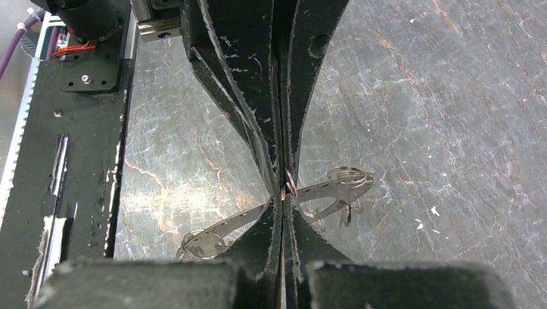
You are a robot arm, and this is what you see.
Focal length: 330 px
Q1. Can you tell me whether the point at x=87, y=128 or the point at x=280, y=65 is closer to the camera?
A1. The point at x=280, y=65

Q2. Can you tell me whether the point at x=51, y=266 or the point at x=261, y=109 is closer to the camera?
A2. The point at x=261, y=109

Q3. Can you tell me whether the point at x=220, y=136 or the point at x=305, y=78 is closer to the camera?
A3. The point at x=305, y=78

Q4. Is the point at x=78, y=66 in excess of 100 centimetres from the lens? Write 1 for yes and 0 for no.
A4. 0

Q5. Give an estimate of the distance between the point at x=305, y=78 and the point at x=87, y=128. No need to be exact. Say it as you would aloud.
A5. Thirty-six centimetres

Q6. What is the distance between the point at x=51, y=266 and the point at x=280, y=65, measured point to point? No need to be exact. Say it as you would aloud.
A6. Thirty-six centimetres

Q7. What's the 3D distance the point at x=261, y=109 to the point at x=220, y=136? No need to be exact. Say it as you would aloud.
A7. Twenty-eight centimetres

